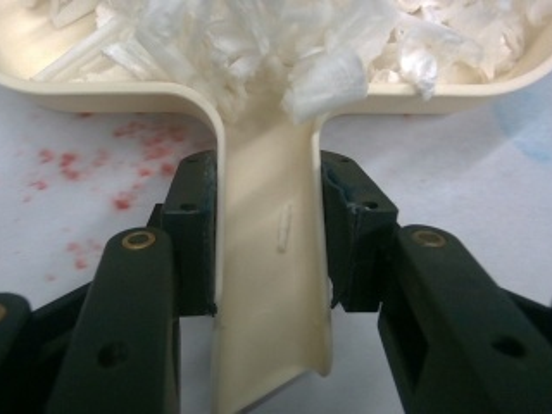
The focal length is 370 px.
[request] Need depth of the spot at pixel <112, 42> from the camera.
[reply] Roughly 8.6 cm.
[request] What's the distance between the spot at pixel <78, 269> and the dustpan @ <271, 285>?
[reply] ~5.8 cm
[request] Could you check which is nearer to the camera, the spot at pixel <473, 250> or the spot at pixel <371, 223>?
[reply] The spot at pixel <371, 223>.
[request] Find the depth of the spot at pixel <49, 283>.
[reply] About 10.2 cm from the camera.
